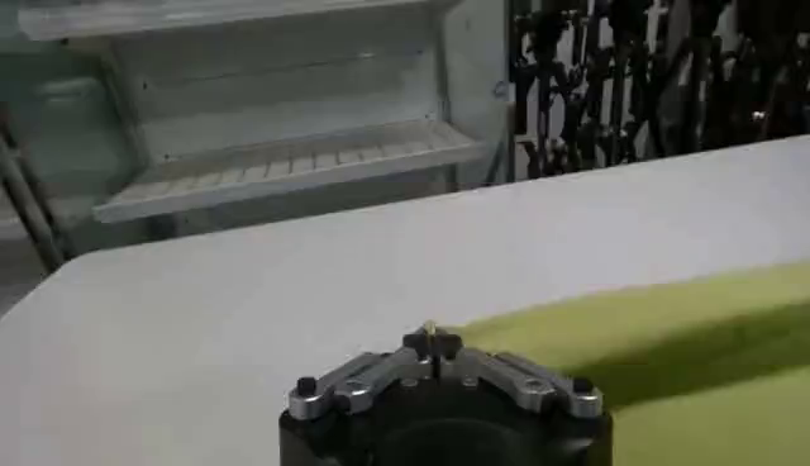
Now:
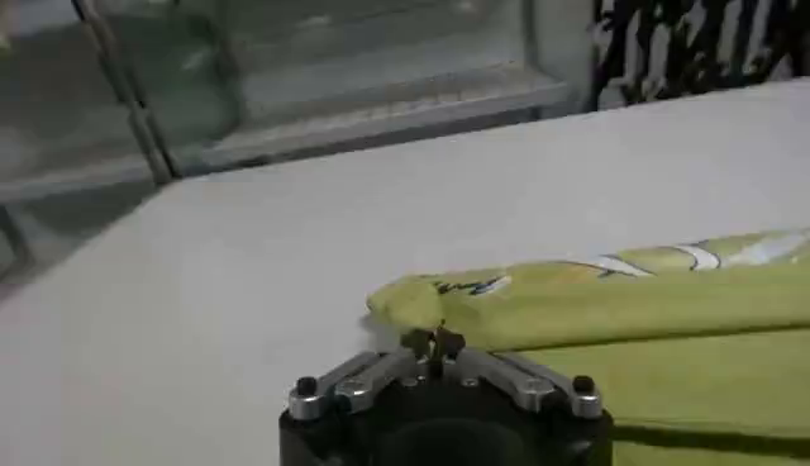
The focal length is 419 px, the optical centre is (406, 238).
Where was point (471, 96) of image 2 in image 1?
[394, 151]
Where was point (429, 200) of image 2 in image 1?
[392, 282]
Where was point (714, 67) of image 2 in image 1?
[598, 129]
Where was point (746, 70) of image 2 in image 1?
[621, 134]
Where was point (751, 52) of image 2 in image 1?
[623, 119]
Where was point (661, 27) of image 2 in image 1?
[557, 95]
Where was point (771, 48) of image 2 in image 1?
[634, 116]
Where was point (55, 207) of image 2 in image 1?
out of view
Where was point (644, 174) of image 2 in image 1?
[591, 251]
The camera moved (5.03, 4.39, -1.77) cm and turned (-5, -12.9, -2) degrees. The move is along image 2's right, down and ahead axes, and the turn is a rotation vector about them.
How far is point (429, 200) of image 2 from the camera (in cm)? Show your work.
Same point in image 1: (392, 282)
Lens distortion: small
Corrected for the turn = (392, 282) rotated by (5, 12.9, 2) degrees = (486, 247)
Shift in x = 486 - 429 = 57 px
Pixels from centre = 486 - 406 = 80 px
Depth = (focal length * move right - pixels from centre * move ahead) / shift = (419 * 5.03 - 80 * (-1.77)) / 57 = (2107.57 - (-141.6)) / 57 = 2249.17 / 57 = 39.5 cm
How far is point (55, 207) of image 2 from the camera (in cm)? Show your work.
Same point in image 1: out of view, so can't triangulate
Estimated depth ≈ 112.3 cm
